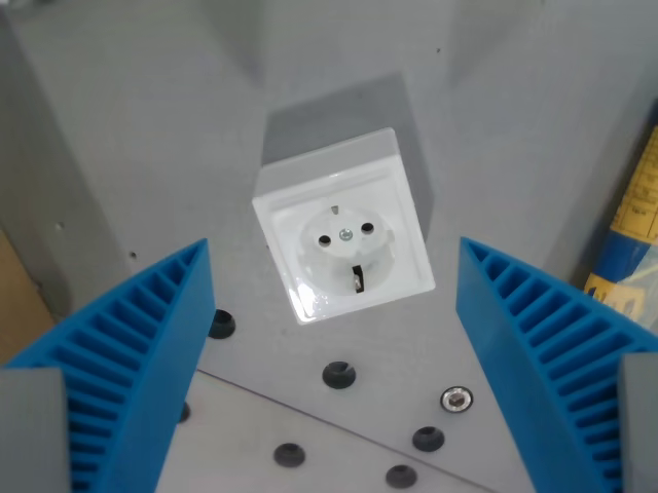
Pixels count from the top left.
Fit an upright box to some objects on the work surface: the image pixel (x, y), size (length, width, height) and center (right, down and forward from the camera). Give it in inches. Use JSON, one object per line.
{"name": "white power socket", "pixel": [341, 229], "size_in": [2.4, 2.4, 1.9], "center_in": [0.3, -0.4, 10.7]}

